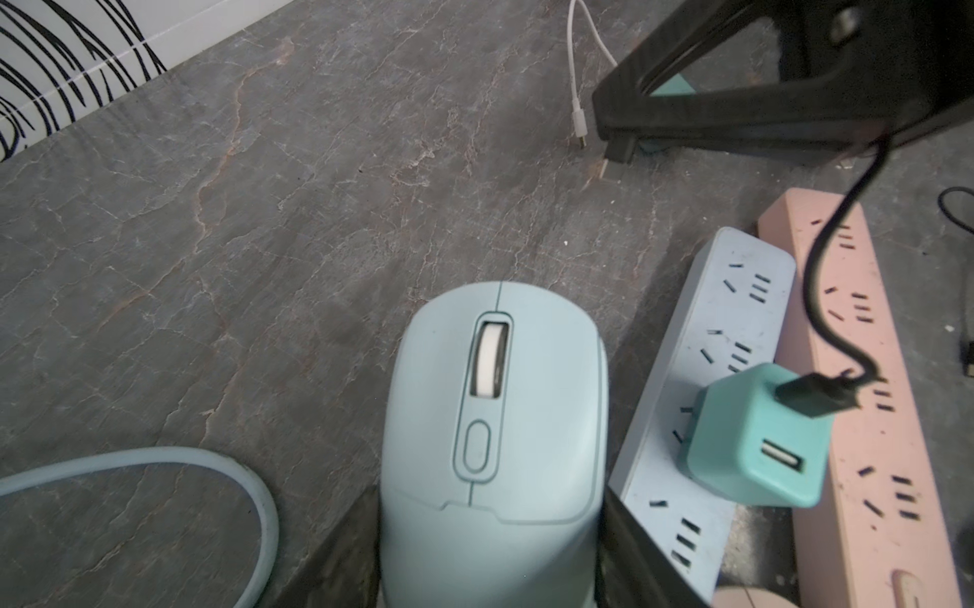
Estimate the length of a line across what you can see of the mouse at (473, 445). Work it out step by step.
Actual span ≈ 5.3 cm
Endpoints: (383, 441), (605, 451)
Span in the image = √((605 − 383)² + (451 − 441)²) = 222 px
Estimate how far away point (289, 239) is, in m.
0.227
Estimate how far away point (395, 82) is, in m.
0.282
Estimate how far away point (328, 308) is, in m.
0.210
